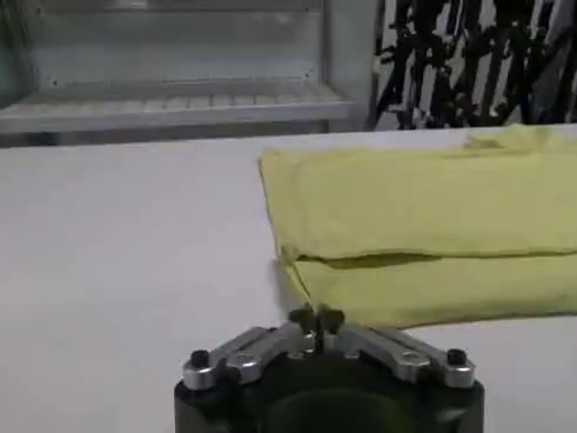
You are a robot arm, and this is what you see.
So which is further, pixel [421, 258] or pixel [398, 84]? Tell me briefly. -> I think pixel [398, 84].
Which is nearer to us in this shot, pixel [221, 252] or pixel [214, 105]? Tell me briefly. -> The closer one is pixel [221, 252].
Please tell me the depth of pixel [383, 275] as seen from the camera. Tell me briefly. -> It's 26.8cm away.
Tell me how far it is between pixel [383, 275] and pixel [421, 258]. Tell me briefly. -> Close to 3.9cm.
